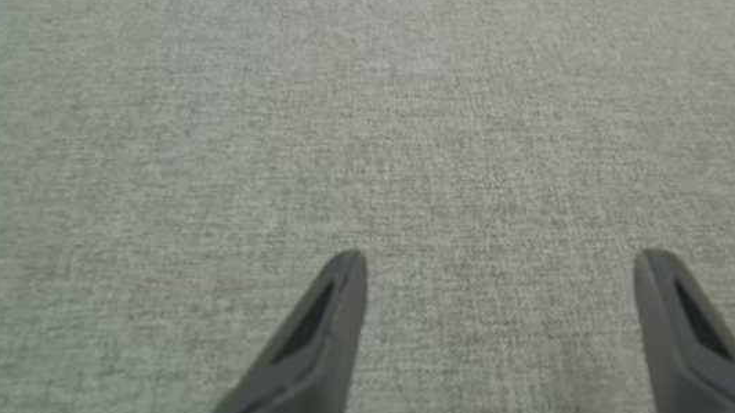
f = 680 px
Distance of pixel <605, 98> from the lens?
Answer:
~6.9 inches
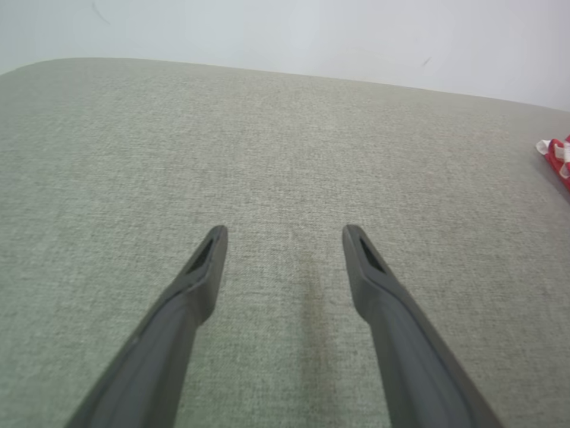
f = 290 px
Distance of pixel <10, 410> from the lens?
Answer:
~3.9 inches
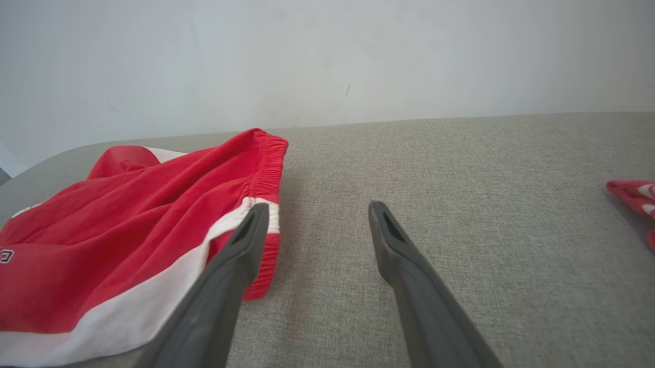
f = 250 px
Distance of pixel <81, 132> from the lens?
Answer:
~25.3 inches
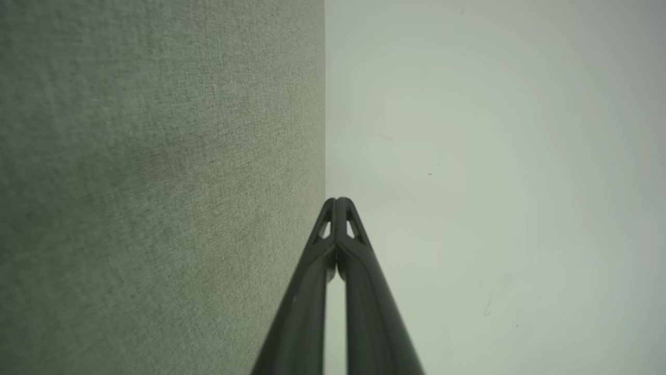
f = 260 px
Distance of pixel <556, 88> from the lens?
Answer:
~14.3 inches
